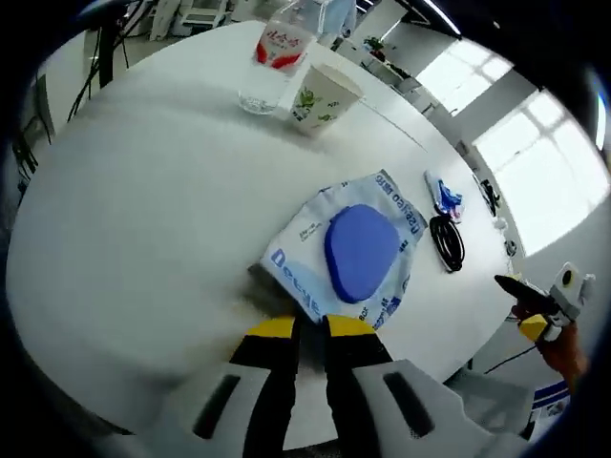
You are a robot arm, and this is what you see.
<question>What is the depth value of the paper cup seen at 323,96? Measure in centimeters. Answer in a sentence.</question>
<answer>The paper cup seen at 323,96 has a depth from the camera of 17.9cm.</answer>
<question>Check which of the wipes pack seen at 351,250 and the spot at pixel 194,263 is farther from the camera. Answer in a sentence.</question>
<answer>Of the wipes pack seen at 351,250 and the spot at pixel 194,263, the more distant from the viewpoint is the wipes pack seen at 351,250.</answer>
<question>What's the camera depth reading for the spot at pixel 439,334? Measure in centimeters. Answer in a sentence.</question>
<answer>Measured from the camera, the spot at pixel 439,334 is 20.2cm away.</answer>
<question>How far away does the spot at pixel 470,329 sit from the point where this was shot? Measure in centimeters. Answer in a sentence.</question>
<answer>The range from the camera to the spot at pixel 470,329 is 25.0cm.</answer>
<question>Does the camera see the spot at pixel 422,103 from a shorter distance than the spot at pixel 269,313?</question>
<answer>no</answer>
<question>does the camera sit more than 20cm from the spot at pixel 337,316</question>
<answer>no</answer>
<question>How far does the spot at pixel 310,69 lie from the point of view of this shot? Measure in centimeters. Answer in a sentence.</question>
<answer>The estimated depth of the spot at pixel 310,69 from the camera is 16.5cm.</answer>
